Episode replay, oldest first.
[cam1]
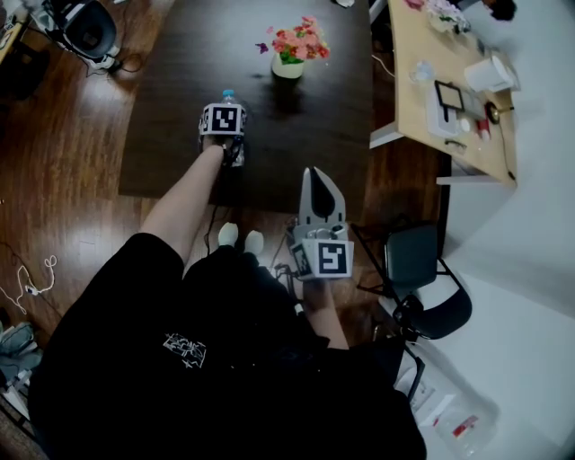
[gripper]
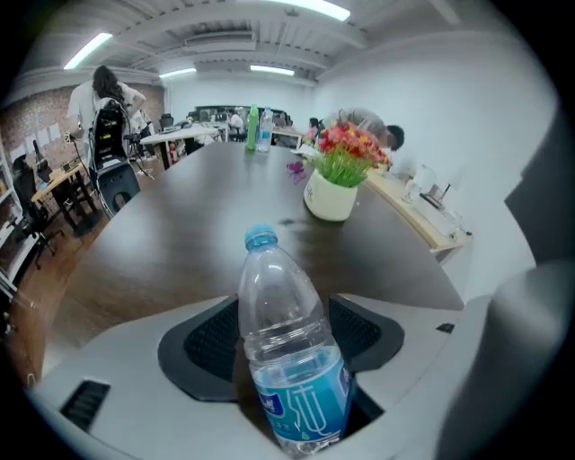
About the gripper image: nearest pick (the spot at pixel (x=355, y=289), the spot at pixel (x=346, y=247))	the spot at pixel (x=355, y=289)
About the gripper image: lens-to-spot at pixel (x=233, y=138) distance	348.6 cm
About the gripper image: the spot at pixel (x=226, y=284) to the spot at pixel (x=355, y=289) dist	18.0 cm
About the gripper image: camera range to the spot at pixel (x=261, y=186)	36.5 cm
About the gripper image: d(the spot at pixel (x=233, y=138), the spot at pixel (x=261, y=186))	433.4 cm
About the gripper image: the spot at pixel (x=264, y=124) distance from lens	59.1 cm
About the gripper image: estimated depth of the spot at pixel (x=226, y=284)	15.6 cm
